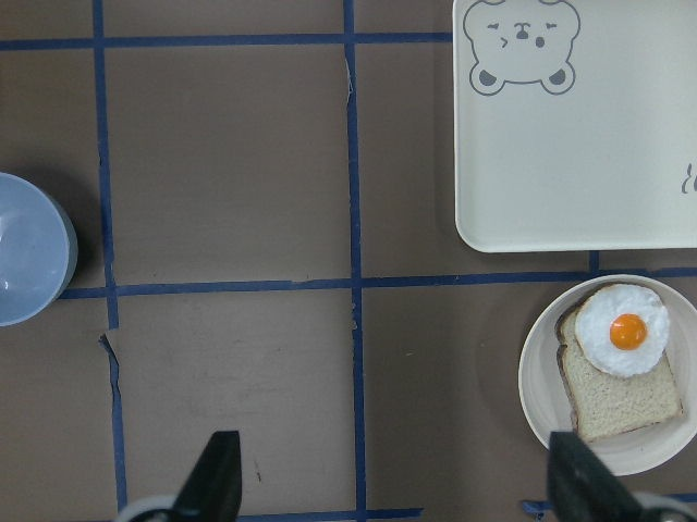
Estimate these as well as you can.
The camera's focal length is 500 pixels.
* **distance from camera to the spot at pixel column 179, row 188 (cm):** 49.4
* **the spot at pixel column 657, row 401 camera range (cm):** 49.9
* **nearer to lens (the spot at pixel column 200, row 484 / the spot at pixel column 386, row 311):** spot at pixel column 200, row 484
